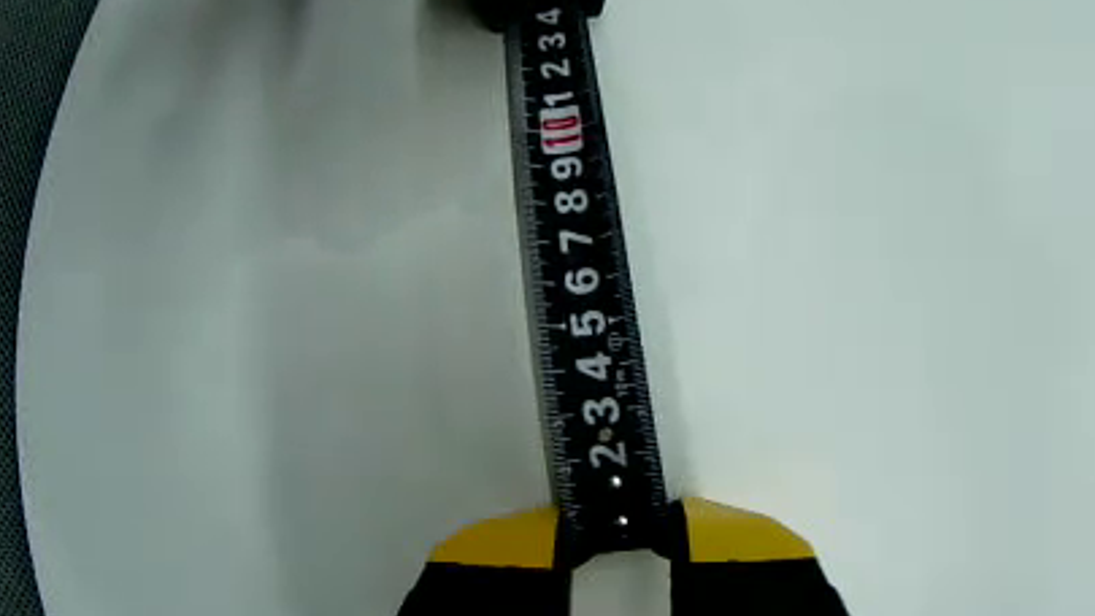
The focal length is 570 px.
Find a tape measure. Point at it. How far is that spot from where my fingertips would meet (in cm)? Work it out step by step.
Where the fingertips would meet: at (641, 496), depth: about 12.5 cm
Tape measure: at (598, 420), depth: about 12.0 cm
Forward = object depth - fingertip depth = 12.0 - 12.5 = -0.5 cm
Right of the fingertips: about -1.0 cm
Down from the fingertips: about -2.2 cm
Total distance = sqrt(forward^2 + right^2 + down^2) = sqrt((-0.5)^2 + (-1.0)^2 + (-2.2)^2) = 2.5 cm
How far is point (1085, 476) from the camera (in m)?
0.119
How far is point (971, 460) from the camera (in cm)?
12.5
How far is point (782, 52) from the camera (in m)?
0.164
